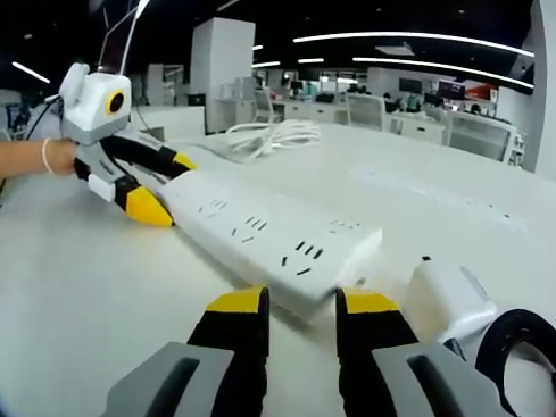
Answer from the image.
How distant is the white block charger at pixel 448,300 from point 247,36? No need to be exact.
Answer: approximately 527 cm
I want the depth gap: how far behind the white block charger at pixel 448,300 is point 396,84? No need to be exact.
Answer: approximately 402 cm
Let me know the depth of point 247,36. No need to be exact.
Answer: approximately 396 cm
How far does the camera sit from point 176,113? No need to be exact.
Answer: approximately 186 cm
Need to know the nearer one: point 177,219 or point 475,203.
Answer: point 177,219
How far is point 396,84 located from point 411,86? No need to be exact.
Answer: approximately 37 cm
